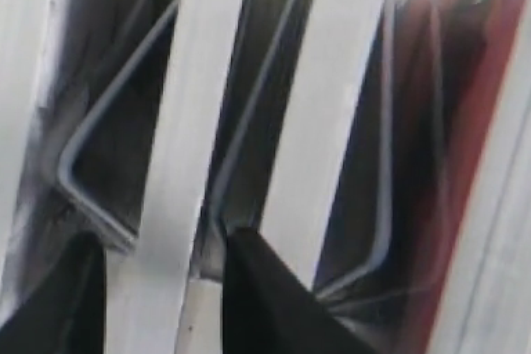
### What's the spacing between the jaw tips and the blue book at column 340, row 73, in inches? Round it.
2 inches

